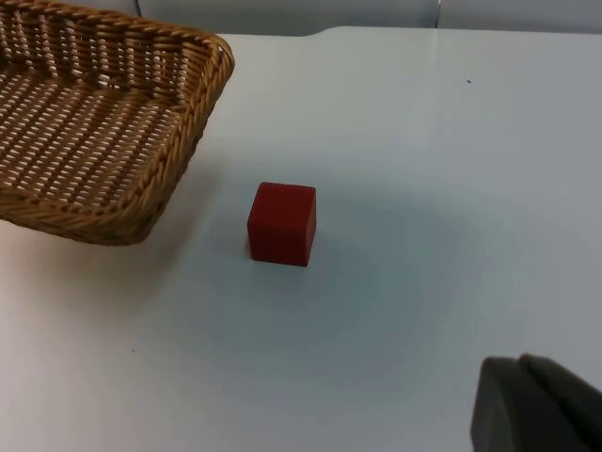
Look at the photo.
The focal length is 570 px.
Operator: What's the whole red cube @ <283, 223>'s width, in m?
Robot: I'd put it at 0.060 m.
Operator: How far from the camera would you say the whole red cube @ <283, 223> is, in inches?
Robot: Somewhere near 18.1 in.
